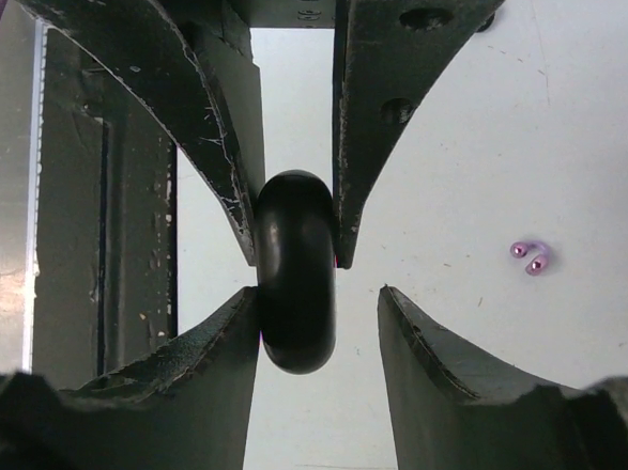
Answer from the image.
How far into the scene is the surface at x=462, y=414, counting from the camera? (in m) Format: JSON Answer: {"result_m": 0.059}
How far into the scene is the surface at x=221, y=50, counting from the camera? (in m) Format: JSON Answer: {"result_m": 0.104}
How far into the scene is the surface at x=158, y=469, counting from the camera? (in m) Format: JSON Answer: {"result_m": 0.060}
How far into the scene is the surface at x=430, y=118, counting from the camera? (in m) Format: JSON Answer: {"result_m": 0.376}
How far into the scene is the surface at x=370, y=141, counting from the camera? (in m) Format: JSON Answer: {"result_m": 0.110}
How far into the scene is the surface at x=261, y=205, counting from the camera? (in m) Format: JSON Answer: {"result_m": 0.136}
